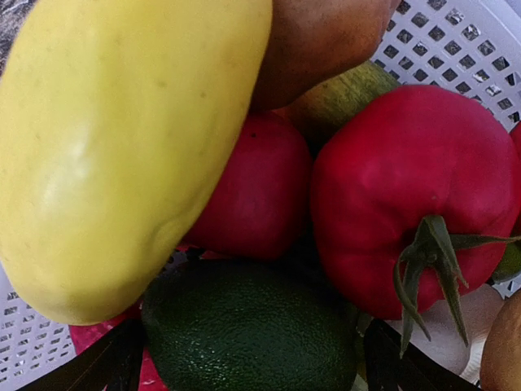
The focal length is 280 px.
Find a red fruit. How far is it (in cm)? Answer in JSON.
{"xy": [254, 215], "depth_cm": 9.5}
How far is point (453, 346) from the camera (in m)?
0.084
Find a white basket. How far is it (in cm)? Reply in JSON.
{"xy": [460, 45], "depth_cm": 9.1}
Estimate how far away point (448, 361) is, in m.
0.081
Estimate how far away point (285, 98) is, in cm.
9.1
